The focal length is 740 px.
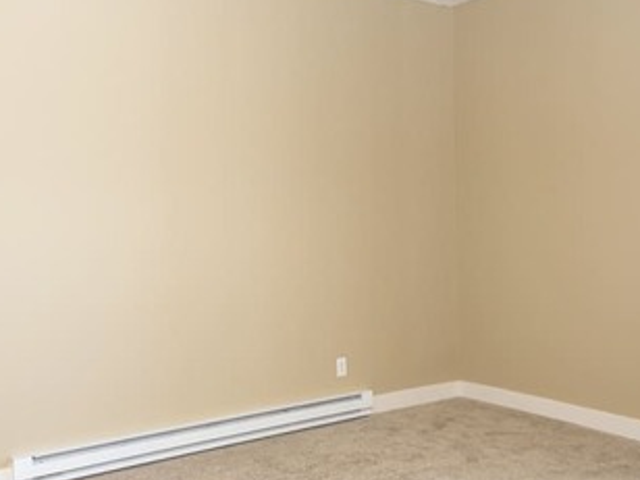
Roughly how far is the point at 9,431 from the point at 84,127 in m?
1.45

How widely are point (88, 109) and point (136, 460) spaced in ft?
5.69

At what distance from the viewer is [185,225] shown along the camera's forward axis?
156 inches

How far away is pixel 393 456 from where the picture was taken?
3785 mm

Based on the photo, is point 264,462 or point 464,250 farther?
point 464,250

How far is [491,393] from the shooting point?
476 cm

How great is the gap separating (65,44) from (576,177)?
2816 millimetres

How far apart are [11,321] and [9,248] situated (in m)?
0.34

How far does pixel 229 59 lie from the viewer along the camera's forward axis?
4076mm

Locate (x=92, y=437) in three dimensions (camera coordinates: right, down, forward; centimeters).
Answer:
(-110, 96, 368)

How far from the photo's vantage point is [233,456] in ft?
12.6

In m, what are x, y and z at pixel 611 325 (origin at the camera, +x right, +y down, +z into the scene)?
(1.60, 0.47, 4.01)

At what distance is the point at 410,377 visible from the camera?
480 centimetres

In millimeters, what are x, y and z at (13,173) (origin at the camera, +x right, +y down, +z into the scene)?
(-1409, -309, 3459)

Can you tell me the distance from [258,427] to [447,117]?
236cm

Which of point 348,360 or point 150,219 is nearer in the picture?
point 150,219

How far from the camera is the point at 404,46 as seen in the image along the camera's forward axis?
4.76 meters

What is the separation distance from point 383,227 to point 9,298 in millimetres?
2229

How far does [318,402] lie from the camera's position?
14.2ft

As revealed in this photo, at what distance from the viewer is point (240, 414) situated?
409 centimetres
